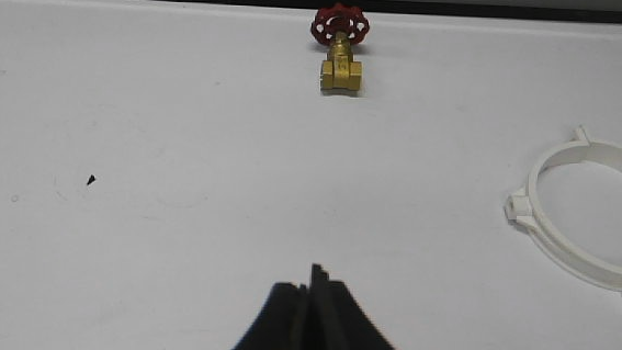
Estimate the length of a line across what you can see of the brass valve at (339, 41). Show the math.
Physical span ≈ 7.3 cm
Edges: (338, 87), (341, 4)
Span in pixels = √((341 - 338)² + (87 - 4)²) = 83 px
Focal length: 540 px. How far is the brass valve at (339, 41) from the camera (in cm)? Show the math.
Depth = focal length · physical span / span in pixels = 540 · 7.3 / 83 = 47.5 cm
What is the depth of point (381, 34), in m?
0.53
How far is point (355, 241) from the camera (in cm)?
37.9
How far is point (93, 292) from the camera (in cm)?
34.4
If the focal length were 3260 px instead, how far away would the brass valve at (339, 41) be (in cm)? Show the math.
Depth = focal length · physical span / span in pixels = 3260 · 7.3 / 83 = 286.7 cm
